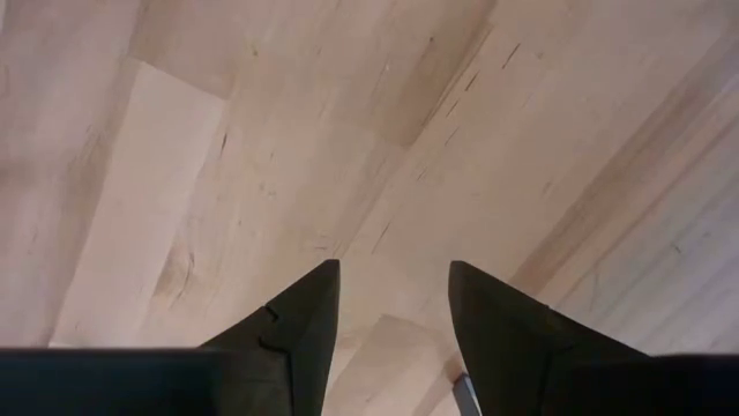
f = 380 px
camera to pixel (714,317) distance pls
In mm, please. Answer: I'd estimate 296 mm.
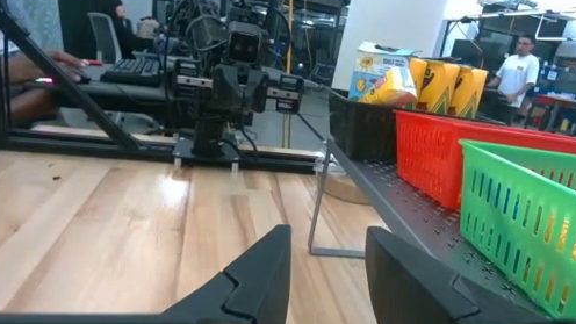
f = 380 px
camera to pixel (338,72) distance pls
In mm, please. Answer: I'd estimate 671 mm.
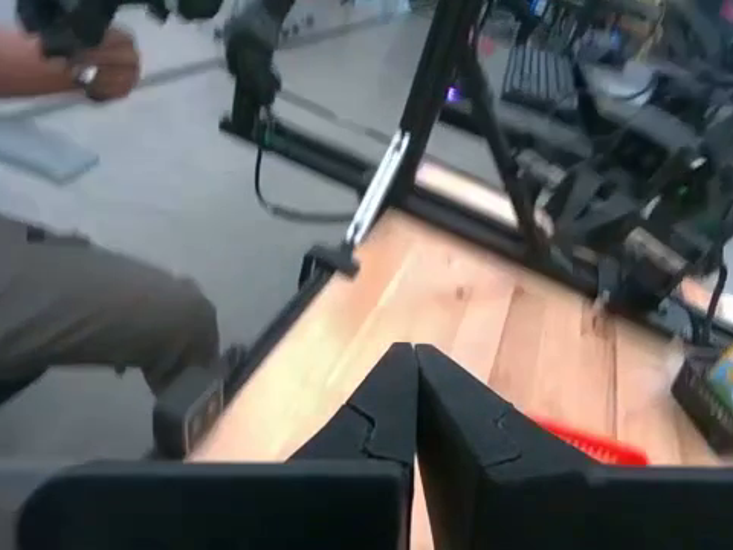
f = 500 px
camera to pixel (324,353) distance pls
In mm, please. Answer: I'd estimate 473 mm.
